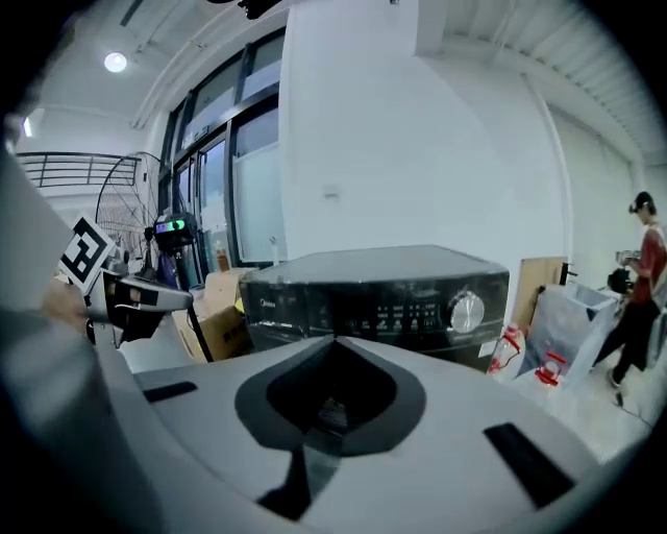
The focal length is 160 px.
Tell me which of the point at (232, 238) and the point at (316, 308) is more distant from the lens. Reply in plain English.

Seen from the camera, of the point at (232, 238) and the point at (316, 308) the further one is the point at (232, 238).

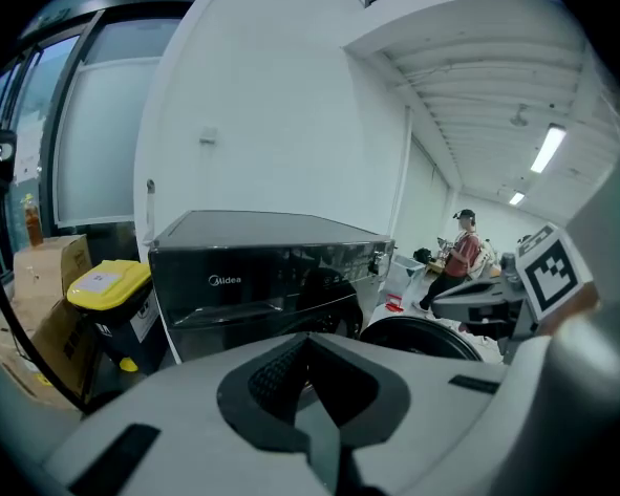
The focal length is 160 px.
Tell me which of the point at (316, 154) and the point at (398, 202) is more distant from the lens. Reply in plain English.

Seen from the camera, of the point at (316, 154) and the point at (398, 202) the further one is the point at (398, 202).

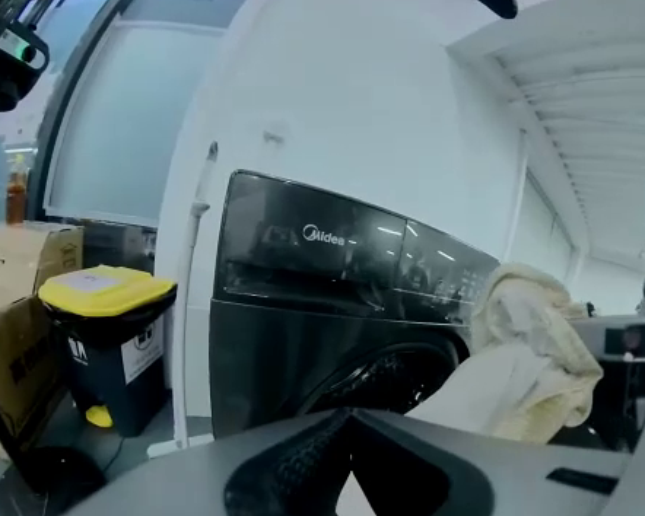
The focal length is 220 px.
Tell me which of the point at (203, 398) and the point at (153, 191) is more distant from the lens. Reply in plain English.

Seen from the camera, of the point at (203, 398) and the point at (153, 191) the further one is the point at (153, 191).

